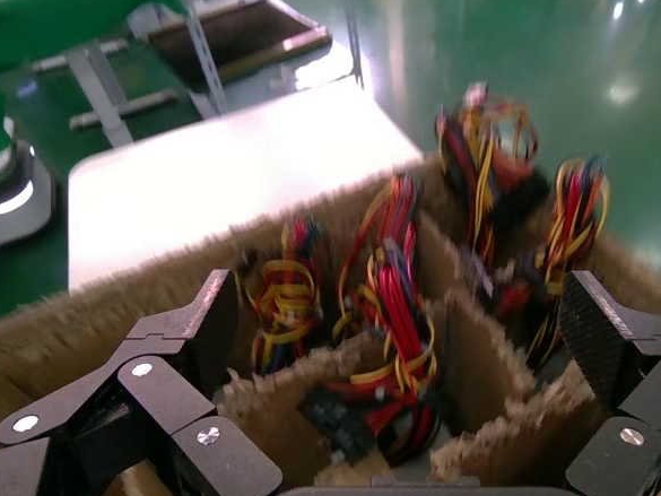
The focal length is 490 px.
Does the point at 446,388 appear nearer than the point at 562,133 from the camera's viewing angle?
Yes

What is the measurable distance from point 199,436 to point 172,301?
27.4 centimetres

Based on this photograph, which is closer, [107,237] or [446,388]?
[446,388]

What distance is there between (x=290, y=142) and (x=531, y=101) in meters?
1.442

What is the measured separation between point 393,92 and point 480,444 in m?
2.100

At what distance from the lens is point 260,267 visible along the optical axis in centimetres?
34.1

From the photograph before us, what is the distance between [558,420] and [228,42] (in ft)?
5.891

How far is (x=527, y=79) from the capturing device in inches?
82.03

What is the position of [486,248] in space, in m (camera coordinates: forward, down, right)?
(0.366, 0.000, 0.118)

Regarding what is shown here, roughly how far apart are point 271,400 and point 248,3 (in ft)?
6.819

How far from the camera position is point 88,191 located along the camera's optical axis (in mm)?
907

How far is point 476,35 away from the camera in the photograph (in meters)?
2.451

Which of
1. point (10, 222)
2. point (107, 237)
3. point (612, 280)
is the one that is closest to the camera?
point (612, 280)

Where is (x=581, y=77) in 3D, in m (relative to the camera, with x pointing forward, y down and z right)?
(2.035, -0.731, 1.074)

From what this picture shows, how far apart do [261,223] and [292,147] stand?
1.933ft

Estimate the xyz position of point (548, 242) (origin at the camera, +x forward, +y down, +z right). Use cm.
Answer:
(29.4, -0.3, 13.4)

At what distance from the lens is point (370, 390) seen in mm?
289

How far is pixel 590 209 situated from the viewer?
0.895 ft

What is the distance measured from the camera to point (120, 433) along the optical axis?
0.096 metres

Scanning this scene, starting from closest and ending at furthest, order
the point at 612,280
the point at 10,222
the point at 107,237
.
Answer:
the point at 612,280 < the point at 107,237 < the point at 10,222

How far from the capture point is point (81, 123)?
2357 millimetres

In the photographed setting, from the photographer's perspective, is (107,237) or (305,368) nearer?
(305,368)

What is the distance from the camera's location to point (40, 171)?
1.857 metres
